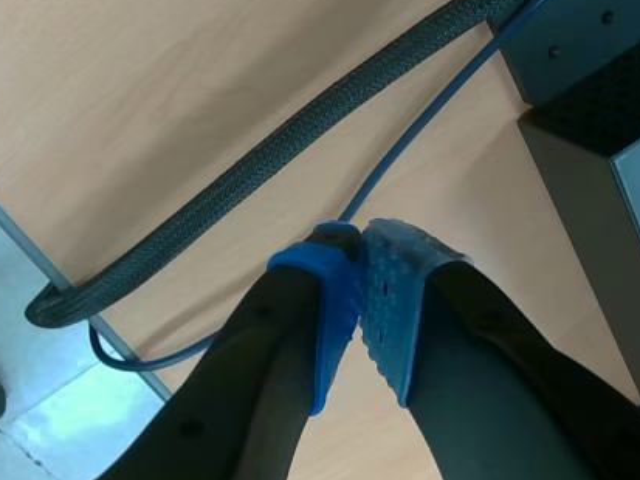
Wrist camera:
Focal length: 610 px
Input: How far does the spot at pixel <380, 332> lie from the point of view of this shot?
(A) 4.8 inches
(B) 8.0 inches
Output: A
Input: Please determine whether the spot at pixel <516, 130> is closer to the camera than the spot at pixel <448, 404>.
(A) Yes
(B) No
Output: B
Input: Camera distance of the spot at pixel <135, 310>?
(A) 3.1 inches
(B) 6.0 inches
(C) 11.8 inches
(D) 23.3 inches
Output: C
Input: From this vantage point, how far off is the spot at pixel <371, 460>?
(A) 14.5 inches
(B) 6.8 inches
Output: A
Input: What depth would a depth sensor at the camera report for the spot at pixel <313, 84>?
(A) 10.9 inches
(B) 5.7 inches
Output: A
